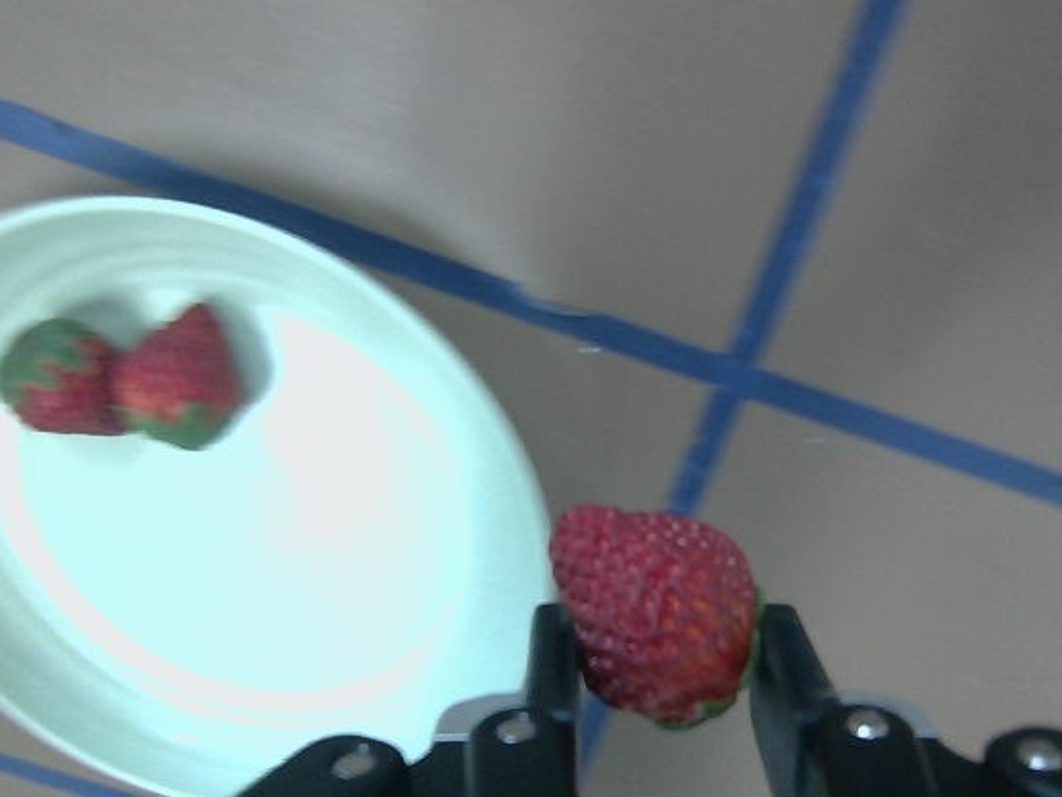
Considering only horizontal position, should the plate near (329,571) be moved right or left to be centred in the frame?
right
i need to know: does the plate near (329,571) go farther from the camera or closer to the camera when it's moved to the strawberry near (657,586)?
closer
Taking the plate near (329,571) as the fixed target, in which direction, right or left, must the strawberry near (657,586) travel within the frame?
left
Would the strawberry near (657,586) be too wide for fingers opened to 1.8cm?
Yes
